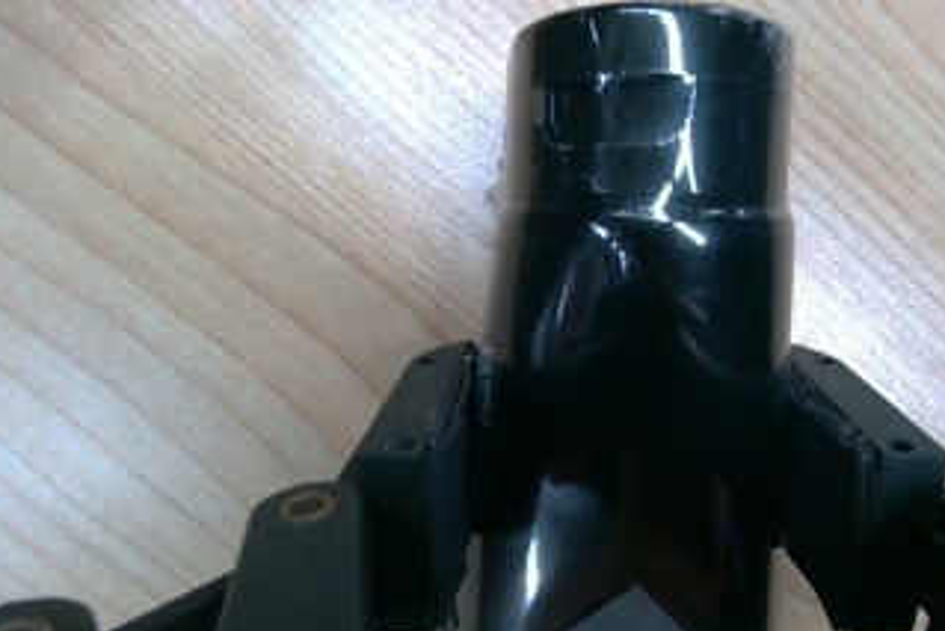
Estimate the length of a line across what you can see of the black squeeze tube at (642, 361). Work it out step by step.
Real size ≈ 3.7 cm
Edge pixels: (486, 350), (784, 372)
Apparent size = sqrt((784 - 486)^2 + (372 - 350)^2) = 299 px
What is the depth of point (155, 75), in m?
0.10
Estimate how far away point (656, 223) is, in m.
0.07
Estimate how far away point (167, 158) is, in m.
0.11
